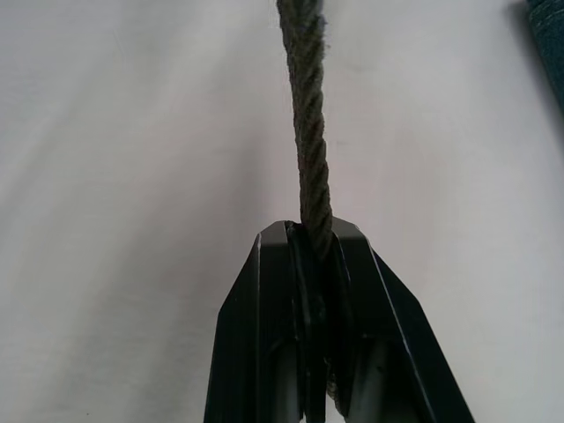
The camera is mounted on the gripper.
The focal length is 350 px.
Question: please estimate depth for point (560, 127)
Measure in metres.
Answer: Around 0.175 metres.

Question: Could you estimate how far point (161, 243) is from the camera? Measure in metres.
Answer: Around 0.150 metres.

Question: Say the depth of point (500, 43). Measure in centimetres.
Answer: Around 19.5 centimetres.

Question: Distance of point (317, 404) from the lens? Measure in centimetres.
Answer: Around 6.5 centimetres.

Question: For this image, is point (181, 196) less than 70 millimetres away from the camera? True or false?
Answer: False.

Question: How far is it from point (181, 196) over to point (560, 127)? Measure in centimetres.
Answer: Around 19.5 centimetres.

